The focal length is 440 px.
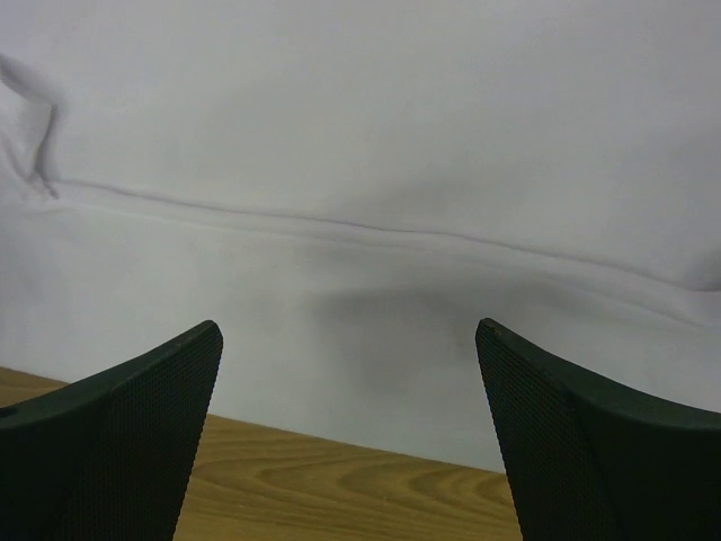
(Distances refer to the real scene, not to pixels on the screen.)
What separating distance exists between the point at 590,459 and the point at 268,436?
0.18 metres

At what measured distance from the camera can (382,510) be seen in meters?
0.21

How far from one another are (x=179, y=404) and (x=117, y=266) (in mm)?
147

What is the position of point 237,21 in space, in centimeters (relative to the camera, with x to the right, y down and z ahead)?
(-5.5, -10.9, 19.0)

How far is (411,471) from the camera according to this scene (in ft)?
0.66

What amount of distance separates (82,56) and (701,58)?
265 mm

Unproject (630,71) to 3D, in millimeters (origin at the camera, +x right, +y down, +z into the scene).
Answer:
(91, -69, 150)

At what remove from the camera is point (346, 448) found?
0.685 ft

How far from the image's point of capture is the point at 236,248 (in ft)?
0.69

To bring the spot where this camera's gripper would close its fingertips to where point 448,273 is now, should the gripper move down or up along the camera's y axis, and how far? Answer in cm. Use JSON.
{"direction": "up", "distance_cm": 1.9}

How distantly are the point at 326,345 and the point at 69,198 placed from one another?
0.16 metres

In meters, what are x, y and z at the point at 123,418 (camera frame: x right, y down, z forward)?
(-0.050, 0.030, 0.090)

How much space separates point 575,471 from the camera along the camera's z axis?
0.266 ft

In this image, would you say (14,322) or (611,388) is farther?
(14,322)

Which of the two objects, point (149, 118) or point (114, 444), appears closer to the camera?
point (114, 444)

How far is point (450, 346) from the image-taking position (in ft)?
0.61

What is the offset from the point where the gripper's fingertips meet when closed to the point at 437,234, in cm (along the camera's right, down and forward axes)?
(3.6, -3.5, 3.0)

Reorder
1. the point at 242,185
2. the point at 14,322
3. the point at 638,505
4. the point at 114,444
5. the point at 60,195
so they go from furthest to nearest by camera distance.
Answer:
1. the point at 14,322
2. the point at 60,195
3. the point at 242,185
4. the point at 114,444
5. the point at 638,505

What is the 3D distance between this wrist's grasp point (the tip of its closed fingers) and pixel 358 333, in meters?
0.05

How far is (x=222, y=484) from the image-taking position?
0.774 feet

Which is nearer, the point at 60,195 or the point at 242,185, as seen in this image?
the point at 242,185

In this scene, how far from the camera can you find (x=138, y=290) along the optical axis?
0.758 ft

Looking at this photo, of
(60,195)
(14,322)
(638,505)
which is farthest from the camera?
(14,322)

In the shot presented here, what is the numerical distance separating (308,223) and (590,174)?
114 millimetres

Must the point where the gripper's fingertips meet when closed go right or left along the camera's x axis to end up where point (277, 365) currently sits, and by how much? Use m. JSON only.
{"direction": "left", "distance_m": 0.035}

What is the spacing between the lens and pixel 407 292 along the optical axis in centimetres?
18.6

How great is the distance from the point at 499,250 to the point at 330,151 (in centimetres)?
8.1
